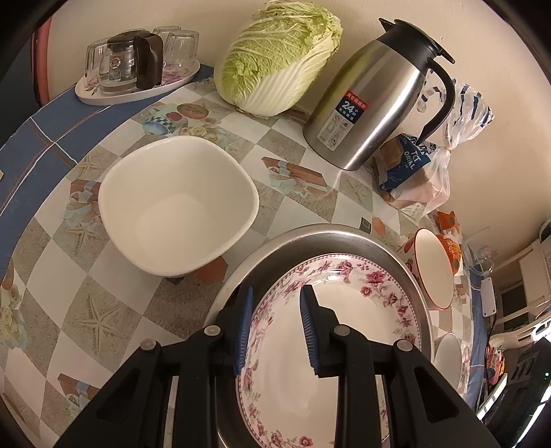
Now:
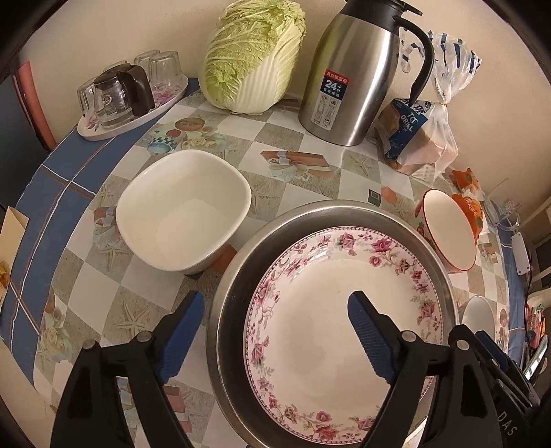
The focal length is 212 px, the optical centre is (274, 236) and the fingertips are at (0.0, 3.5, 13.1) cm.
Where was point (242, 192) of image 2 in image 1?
[250, 198]
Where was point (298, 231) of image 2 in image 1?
[299, 251]
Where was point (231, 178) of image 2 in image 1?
[238, 180]
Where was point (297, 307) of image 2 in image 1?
[287, 331]
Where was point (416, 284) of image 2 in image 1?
[400, 318]
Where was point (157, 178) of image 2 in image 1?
[154, 160]
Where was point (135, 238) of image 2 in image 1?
[115, 223]
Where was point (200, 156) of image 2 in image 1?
[206, 147]
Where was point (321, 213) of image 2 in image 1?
[326, 237]
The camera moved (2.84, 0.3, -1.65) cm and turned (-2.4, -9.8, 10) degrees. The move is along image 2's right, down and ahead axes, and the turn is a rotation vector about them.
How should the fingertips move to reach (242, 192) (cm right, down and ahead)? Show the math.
In image 1: (250, 198)
Lens distortion: small
Without the rotation = (250, 198) rotated by (2.4, 9.8, -10) degrees = (279, 191)
Parallax in x = 279 - 242 = 37 px
Pixels from centre = 279 - 274 = 5 px
Depth = (focal length * move right - pixels from centre * move ahead) / parallax = (212 * 2.84 - 5 * (-1.65)) / 37 = (602.08 - (-8.25)) / 37 = 610.33 / 37 = 16.5 cm
Right of the camera = (x - centre x) * depth / focal length = (242 - 274) * 16.5 / 212 = -2.5 cm
Down from the camera = (y - centre y) * depth / focal length = (192 - 236) * 16.5 / 212 = -3.4 cm
Offset = (right, down, depth) - fingertips = (-2.5, -3.4, 16.5) - (0.0, 3.5, 13.1) = (-2.5, -6.9, 3.4) cm
Between the fingers? no
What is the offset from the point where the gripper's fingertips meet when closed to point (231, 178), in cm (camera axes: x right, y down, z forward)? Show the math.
In image 1: (238, 180)
Lens distortion: small
Without the rotation = (238, 180) rotated by (2.4, 9.8, -10) degrees = (264, 175)
Parallax in x = 264 - 231 = 33 px
Pixels from centre = 264 - 274 = -10 px
Depth = (focal length * move right - pixels from centre * move ahead) / parallax = (212 * 2.84 - (-10) * (-1.65)) / 33 = (602.08 - 16.5) / 33 = 585.58 / 33 = 17.7 cm
Right of the camera: about -3.8 cm
Down from the camera: about -5.1 cm
Offset = (right, down, depth) - fingertips = (-3.8, -5.1, 17.7) - (0.0, 3.5, 13.1) = (-3.8, -8.6, 4.6) cm
Between the fingers? no
